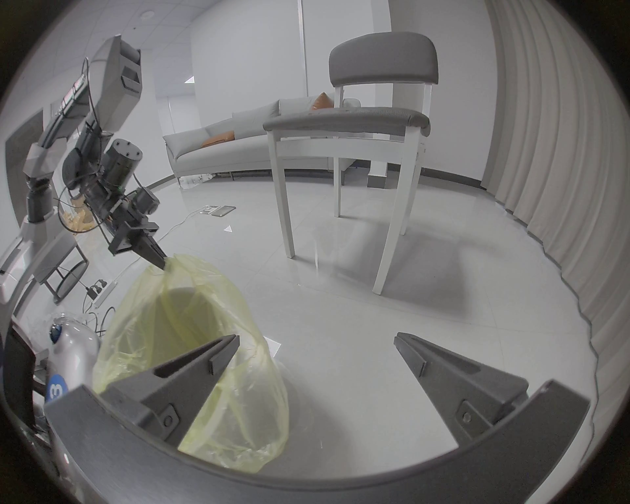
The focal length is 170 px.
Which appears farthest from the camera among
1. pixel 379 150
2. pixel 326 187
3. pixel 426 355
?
pixel 326 187

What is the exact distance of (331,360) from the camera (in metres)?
0.339

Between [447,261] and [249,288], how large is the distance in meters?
0.722

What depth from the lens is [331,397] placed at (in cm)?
27.6

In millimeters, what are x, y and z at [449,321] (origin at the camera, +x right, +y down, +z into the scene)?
(372, 190, 370)

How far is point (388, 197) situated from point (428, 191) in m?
0.457

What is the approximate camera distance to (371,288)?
1.604 ft

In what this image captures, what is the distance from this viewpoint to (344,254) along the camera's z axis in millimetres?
621

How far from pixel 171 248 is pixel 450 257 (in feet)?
4.277

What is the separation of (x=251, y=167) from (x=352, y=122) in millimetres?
1466

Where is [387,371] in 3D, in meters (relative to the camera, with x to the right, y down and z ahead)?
(0.159, 0.258, 0.306)

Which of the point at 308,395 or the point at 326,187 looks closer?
the point at 308,395

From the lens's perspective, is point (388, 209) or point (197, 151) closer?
point (388, 209)

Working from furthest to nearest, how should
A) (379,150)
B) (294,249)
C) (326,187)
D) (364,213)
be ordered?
(326,187), (364,213), (294,249), (379,150)

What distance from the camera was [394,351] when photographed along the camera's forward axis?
33.9 centimetres

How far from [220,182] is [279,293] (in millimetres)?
1780

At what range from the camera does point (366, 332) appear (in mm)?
385

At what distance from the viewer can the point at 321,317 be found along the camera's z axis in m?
0.428

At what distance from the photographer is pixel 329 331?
39.6 cm

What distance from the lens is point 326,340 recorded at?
37.8cm

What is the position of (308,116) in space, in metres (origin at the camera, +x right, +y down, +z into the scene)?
(-0.012, -0.266, 0.276)

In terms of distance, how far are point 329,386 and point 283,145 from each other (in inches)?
21.97

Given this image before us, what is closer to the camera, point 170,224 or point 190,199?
point 170,224
